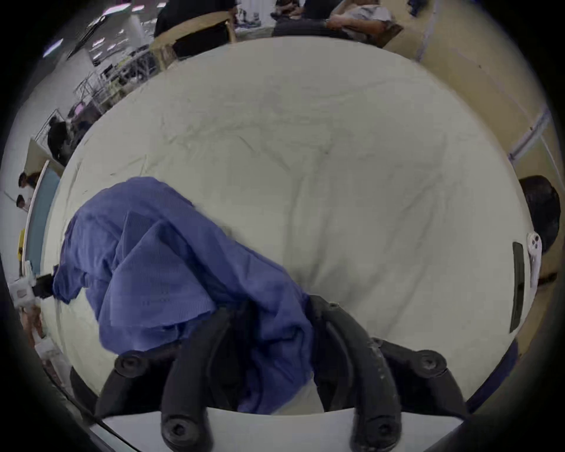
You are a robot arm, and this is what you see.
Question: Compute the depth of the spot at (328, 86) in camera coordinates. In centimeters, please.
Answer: About 17.3 centimeters from the camera.

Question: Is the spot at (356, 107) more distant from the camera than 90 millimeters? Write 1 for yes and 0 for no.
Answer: 1

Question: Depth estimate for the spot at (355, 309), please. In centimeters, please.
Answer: 9.4 centimeters or so.

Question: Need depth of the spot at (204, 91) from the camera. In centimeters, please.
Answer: It's roughly 20.2 centimeters from the lens.

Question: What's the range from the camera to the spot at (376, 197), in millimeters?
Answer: Somewhere near 117 millimeters.

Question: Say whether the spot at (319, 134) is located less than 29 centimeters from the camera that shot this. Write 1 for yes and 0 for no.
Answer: 1

